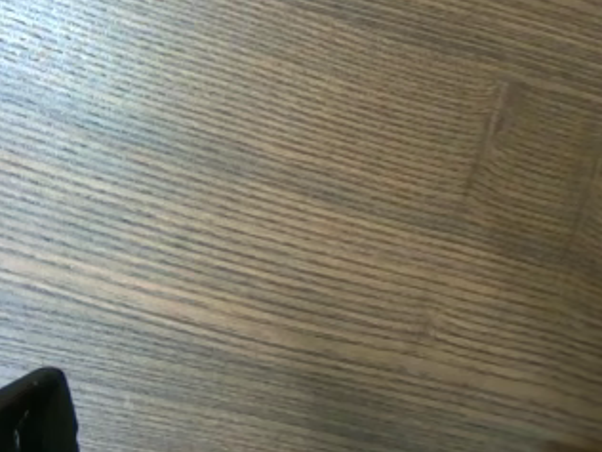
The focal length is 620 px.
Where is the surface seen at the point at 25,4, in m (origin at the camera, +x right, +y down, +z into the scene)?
(-0.076, -0.061, 0.177)

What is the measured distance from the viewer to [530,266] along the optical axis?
18.3 centimetres

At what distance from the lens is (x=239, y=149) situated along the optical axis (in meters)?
0.181

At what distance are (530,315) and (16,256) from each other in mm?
152

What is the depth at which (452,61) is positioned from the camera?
0.176 metres

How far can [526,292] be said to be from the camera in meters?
0.184

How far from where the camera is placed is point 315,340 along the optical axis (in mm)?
188

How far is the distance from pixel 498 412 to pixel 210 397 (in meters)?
0.088

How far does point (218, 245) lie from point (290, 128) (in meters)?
0.040

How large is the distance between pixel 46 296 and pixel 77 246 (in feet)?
0.055

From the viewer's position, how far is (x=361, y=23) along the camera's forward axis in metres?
0.175

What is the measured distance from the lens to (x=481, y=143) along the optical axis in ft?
0.586

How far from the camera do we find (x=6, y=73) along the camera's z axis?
7.09 inches

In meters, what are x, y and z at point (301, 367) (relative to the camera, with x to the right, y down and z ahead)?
(0.001, 0.042, 0.189)

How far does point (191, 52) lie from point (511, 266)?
0.113 metres

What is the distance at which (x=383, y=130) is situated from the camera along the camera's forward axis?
0.179 metres

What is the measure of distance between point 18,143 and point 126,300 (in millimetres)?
53

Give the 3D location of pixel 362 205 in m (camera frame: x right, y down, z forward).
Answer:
(0.019, -0.006, 0.182)
